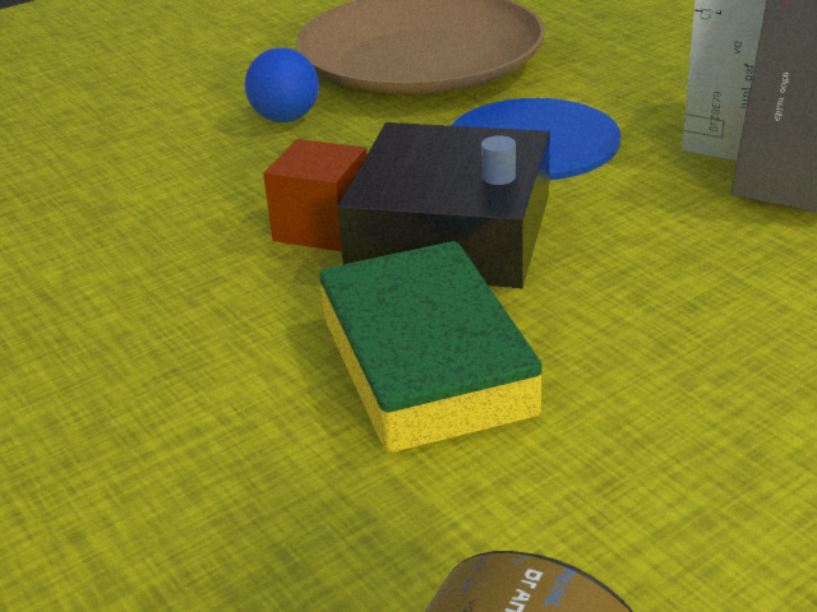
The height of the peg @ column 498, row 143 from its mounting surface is 1.7cm.
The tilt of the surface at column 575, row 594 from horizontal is 15°.
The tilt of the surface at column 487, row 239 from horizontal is 90°.
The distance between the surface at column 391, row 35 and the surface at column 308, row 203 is 26.7cm.
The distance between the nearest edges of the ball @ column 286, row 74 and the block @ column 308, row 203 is 8.5cm.
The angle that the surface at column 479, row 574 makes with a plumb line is 60°.
